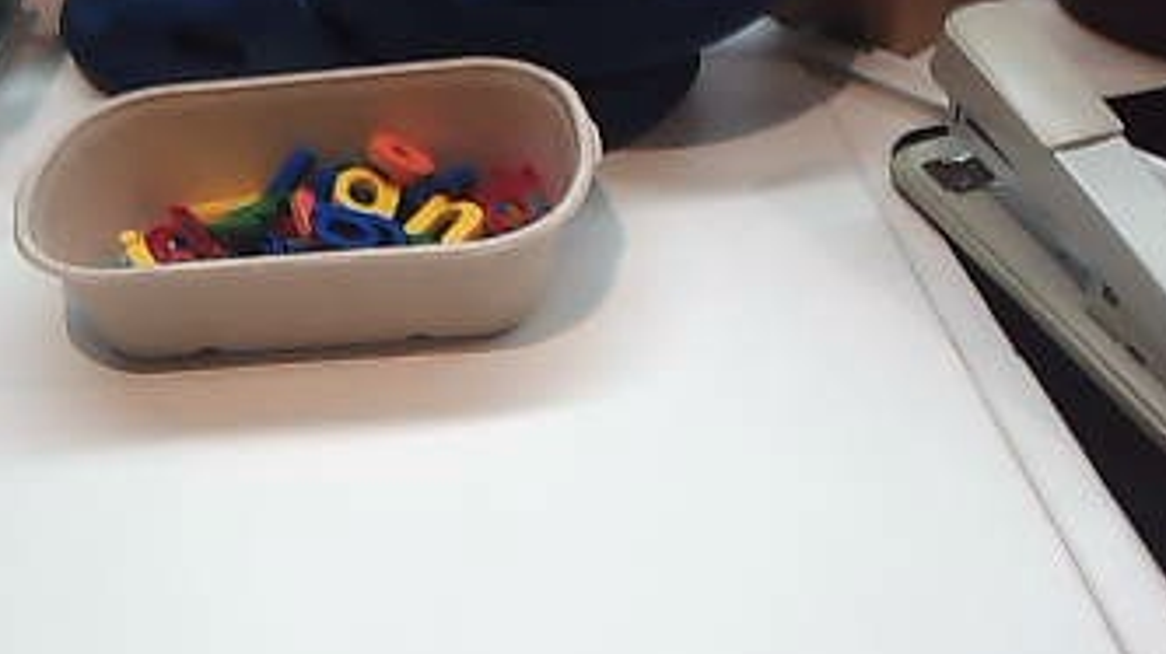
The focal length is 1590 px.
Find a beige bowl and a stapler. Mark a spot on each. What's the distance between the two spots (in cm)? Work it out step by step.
Beige bowl: pixel (159, 148), depth ≈ 57.9 cm
Stapler: pixel (1031, 183), depth ≈ 48.3 cm
Offset in the image plane ≈ 27.8 cm
Depth offset = 57.9 - 48.3 = 9.6 cm
Total distance = √(offset in the image plane² + depth offset²) = √(27.8² + 9.6²) = 29.4 cm
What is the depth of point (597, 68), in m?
0.568
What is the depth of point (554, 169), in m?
0.543
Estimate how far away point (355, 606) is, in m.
0.437
